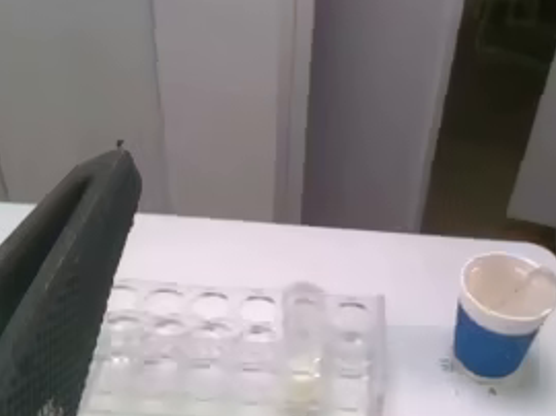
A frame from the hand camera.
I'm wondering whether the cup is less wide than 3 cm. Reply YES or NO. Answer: NO.
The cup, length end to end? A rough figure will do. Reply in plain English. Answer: Estimated 11 cm.
